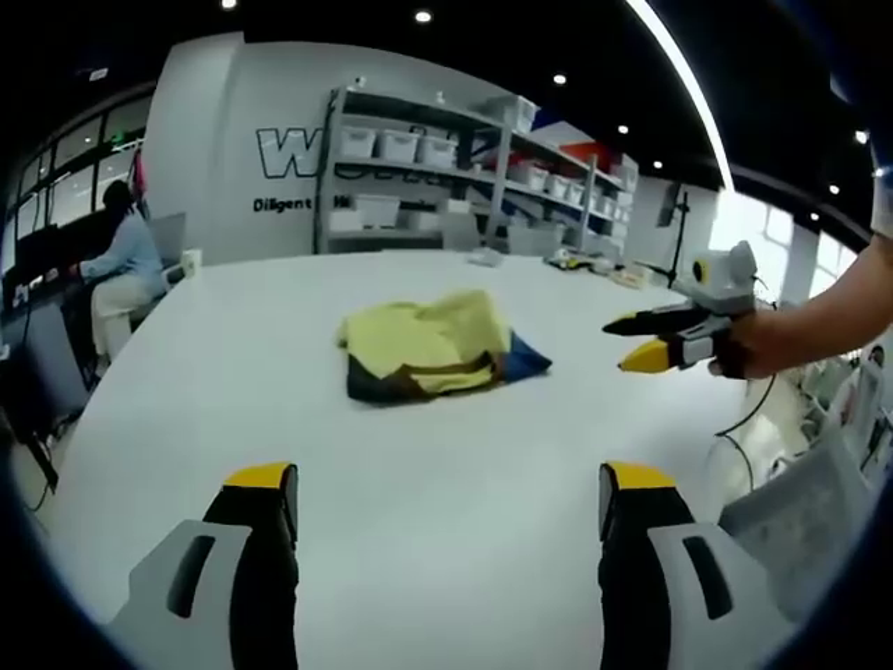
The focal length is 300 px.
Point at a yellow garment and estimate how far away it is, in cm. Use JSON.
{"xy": [451, 331], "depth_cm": 42.0}
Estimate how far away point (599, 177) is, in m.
3.44
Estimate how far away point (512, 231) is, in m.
1.54
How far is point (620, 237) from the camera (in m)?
4.37
